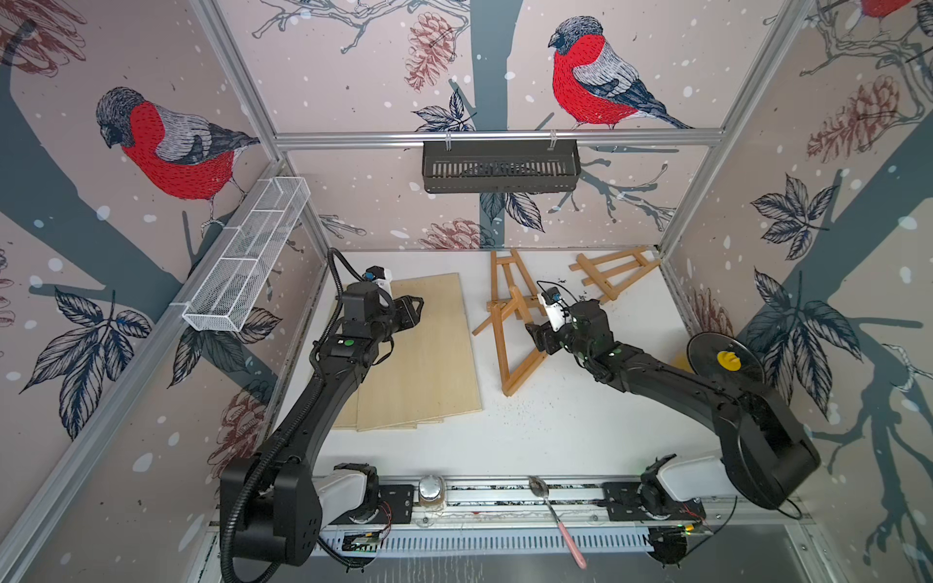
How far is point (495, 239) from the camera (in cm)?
124.2
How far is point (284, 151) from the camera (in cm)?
97.1
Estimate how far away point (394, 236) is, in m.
1.23
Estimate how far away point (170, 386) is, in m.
0.65
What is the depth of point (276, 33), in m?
0.78
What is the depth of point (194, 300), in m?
0.66
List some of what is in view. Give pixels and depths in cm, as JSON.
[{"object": "black hanging basket", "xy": [467, 167], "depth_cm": 107.7}, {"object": "white wire mesh basket", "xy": [225, 296], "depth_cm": 72.0}]
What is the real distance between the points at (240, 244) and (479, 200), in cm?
66.2
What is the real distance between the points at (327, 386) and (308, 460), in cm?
10.3
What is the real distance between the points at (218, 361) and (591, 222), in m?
1.11
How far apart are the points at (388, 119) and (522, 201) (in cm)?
46.5
